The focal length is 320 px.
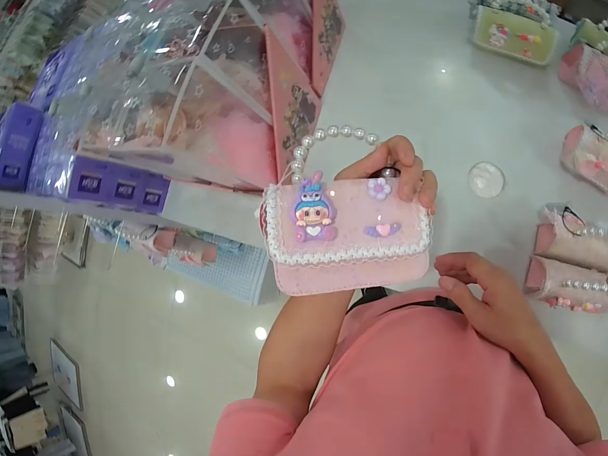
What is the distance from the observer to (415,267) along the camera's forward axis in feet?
0.932

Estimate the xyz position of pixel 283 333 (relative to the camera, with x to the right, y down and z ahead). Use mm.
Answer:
(-26, 122, 361)

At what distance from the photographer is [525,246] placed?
430 millimetres

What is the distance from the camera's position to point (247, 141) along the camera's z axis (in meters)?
0.419

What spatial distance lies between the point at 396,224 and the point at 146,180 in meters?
0.543

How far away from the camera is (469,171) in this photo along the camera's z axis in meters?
0.478

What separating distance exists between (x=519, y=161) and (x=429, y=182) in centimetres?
31.1

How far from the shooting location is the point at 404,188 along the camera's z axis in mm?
272

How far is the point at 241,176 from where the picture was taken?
435 mm

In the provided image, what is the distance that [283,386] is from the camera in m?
0.335

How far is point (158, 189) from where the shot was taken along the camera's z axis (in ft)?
2.133

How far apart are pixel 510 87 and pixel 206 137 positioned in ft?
1.703

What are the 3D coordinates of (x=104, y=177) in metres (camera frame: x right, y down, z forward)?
(-0.358, -0.102, 0.484)

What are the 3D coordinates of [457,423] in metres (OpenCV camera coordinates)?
(0.112, 0.146, 0.187)

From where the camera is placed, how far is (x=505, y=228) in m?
0.448
